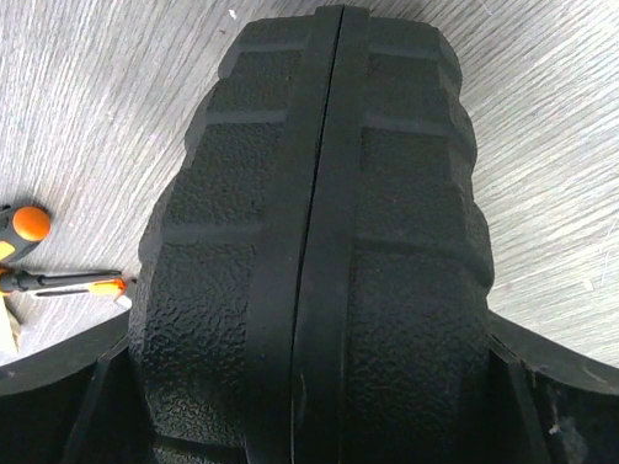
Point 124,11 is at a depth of 19.3 cm.
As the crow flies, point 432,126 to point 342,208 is 3.3 cm.
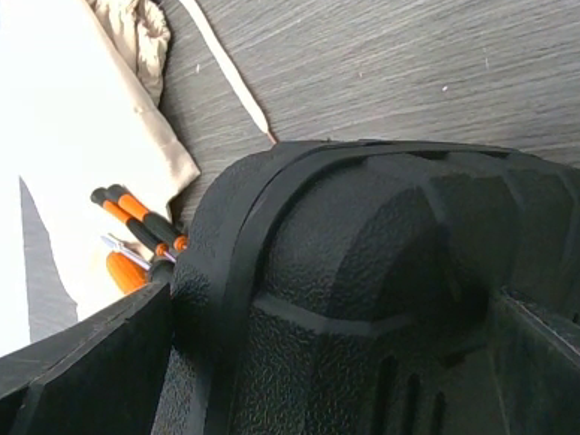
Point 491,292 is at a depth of 13.4 cm.
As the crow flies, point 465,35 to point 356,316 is 17.5 cm.
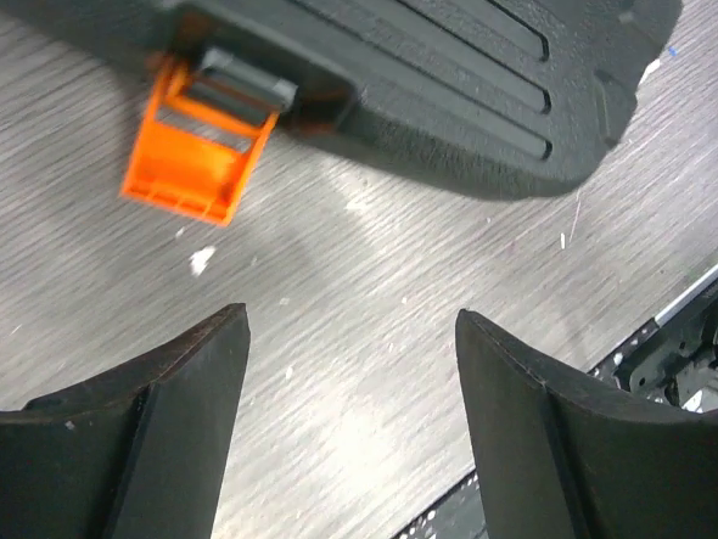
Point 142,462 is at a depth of 7.5 cm.
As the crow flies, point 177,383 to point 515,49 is 11.8 cm.
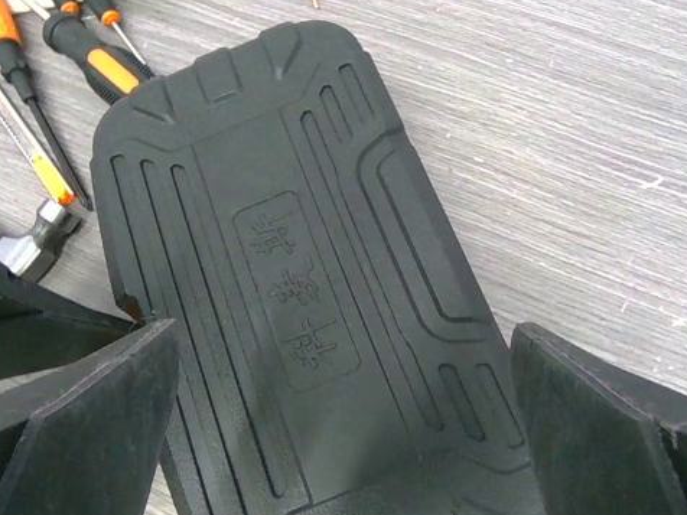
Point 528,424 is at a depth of 13.4 cm.
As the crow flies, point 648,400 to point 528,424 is 4.7 cm.
